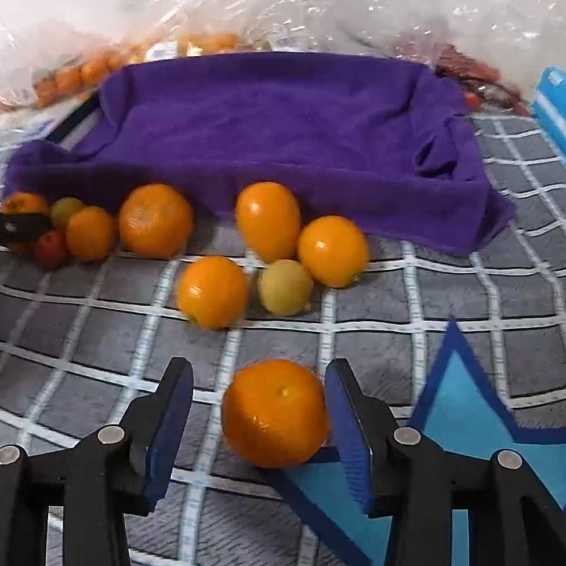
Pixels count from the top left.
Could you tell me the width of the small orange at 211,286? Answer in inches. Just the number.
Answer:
1.2
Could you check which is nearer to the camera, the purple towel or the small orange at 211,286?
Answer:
small orange
